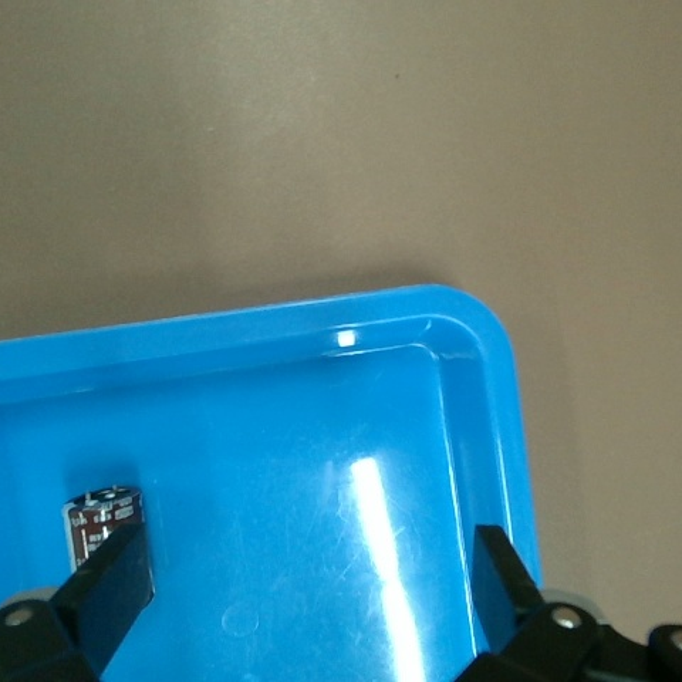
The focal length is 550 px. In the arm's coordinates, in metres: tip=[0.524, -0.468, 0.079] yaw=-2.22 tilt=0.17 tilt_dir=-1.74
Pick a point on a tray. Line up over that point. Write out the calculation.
Tray: pixel (317, 448)
Where the gripper would land: (294, 484)
Offset right in the image: about 0.011 m
Offset up in the image: about 0.016 m
Image right, in the arm's axes = (cos(yaw), sin(yaw)) = (cos(-2.22), sin(-2.22)) = (-0.605, -0.797)
Image up, in the arm's axes = (-sin(yaw), cos(yaw)) = (0.797, -0.605)
Move = offset right * image right + offset up * image up = 0.011 * (-0.605, -0.797) + 0.016 * (0.797, -0.605) = (0.006, -0.018) m
New position = tip + move = (0.524, -0.468) + (0.006, -0.018) = (0.530, -0.486) m
Distance to move = sqrt(0.006^2 + (-0.018)^2) = 0.019 m
Lined up to begin with (within 0.02 m)? 0.019 < 0.02, so yes
